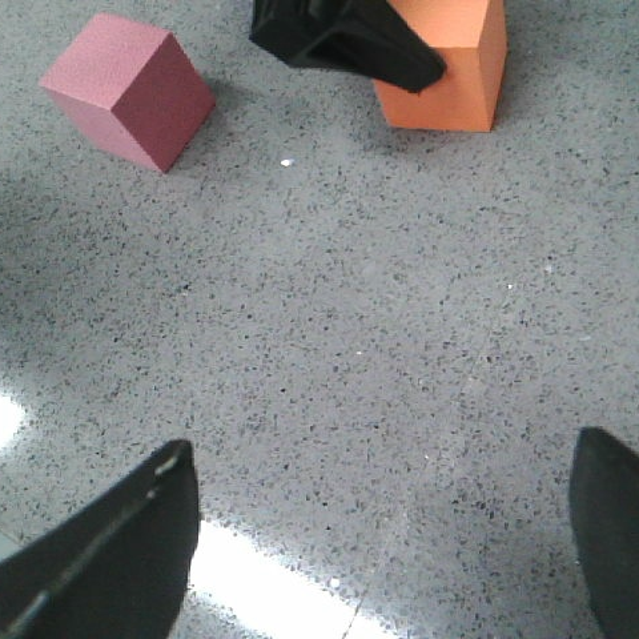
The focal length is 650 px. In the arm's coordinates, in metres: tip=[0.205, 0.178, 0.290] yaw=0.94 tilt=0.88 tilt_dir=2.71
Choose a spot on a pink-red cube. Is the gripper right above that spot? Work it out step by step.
Pink-red cube: pixel (127, 85)
Where the gripper would land: (505, 582)
Gap right in the image ≈ -0.171 m
Gap up in the image ≈ 0.251 m
Image right, in the arm's axes = (cos(yaw), sin(yaw)) = (cos(0.94), sin(0.94)) = (0.590, 0.808)
Image up, in the arm's axes = (-sin(yaw), cos(yaw)) = (-0.808, 0.590)
Move = gap right × image right + gap up × image up = -0.171 × (0.590, 0.808) + 0.251 × (-0.808, 0.590) = (-0.304, 0.010) m
Target = tip + move = (0.205, 0.178) + (-0.304, 0.010) = (-0.099, 0.188) m
Distance to move = √((-0.304)² + 0.010²) = 0.304 m
Lined up (within 0.02 m)? 0.304 ≥ 0.02, so no
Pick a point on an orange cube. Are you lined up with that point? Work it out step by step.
Orange cube: pixel (463, 29)
Where the gripper would land: (505, 582)
Gap right in the image ≈ 0.013 m (measured parallel to the ground, though from here the point appears left of the landing spot)
Gap up in the image ≈ 0.241 m
Image right, in the arm's axes = (cos(yaw), sin(yaw)) = (cos(0.94), sin(0.94)) = (0.590, 0.808)
Image up, in the arm's axes = (-sin(yaw), cos(yaw)) = (-0.808, 0.590)
Move = gap right × image right + gap up × image up = 0.013 × (0.590, 0.808) + 0.241 × (-0.808, 0.590) = (-0.187, 0.153) m
Target = tip + move = (0.205, 0.178) + (-0.187, 0.153) = (0.018, 0.331) m
Distance to move = √((-0.187)² + 0.153²) = 0.242 m
Lined up (within 0.02 m)? 0.242 ≥ 0.02, so no
